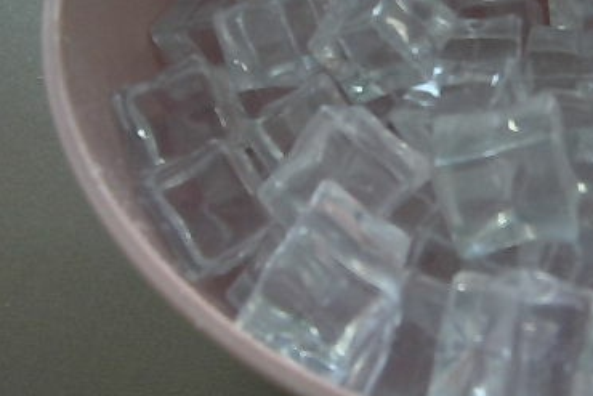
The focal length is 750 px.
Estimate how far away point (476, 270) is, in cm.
13.7
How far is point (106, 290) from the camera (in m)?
0.217
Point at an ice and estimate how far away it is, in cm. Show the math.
Position in the image: (324, 302)
Opposite edges: (274, 250), (398, 318)
Span in the image = √((398 − 274)² + (318 − 250)²) = 141 px
Actual span ≈ 2.4 cm
Distance = focal length × actual span / span in the image = 750 × 2.4 / 141 = 12.8 cm
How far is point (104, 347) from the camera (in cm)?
20.7
